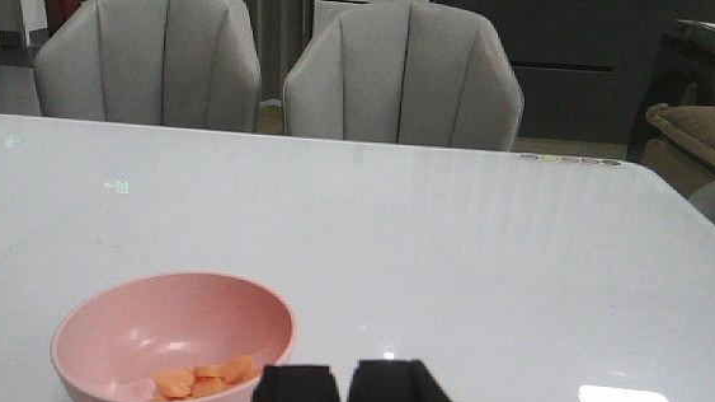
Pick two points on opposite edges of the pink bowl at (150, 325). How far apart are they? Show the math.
True size ≈ 12.3 cm
Edges: (52, 360), (287, 360)
Apparent size = 287 - 52 = 235 px
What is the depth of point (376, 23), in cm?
131.2
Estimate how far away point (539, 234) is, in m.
0.654
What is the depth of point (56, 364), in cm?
32.5
